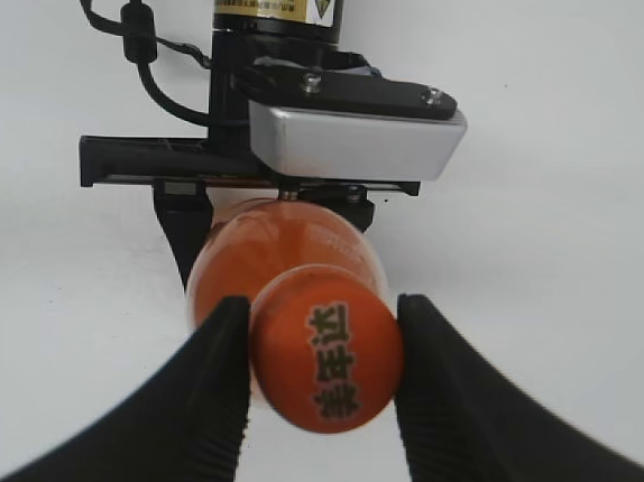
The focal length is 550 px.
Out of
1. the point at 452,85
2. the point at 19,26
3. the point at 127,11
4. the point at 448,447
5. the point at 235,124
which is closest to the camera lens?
the point at 448,447

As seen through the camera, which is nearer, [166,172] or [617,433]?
[166,172]

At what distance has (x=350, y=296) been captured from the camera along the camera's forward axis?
0.105 metres

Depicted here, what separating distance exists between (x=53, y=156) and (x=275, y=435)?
20.8 centimetres

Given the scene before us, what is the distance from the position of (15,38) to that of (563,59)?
341mm

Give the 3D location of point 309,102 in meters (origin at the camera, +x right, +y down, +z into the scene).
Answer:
(-0.004, -0.042, 0.165)

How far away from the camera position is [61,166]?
0.309 metres

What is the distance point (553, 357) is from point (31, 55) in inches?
14.84

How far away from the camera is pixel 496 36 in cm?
36.5

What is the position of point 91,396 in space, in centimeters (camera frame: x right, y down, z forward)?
(-13.1, 8.8, 31.9)

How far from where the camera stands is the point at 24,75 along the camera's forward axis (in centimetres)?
30.1

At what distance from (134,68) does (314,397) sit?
26.8 cm

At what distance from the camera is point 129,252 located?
12.57 inches

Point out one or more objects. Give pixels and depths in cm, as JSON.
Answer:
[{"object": "cap", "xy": [325, 362], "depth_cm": 10.2}]

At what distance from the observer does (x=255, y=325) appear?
109 mm

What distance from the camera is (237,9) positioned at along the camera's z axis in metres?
0.215

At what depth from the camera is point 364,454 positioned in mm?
358
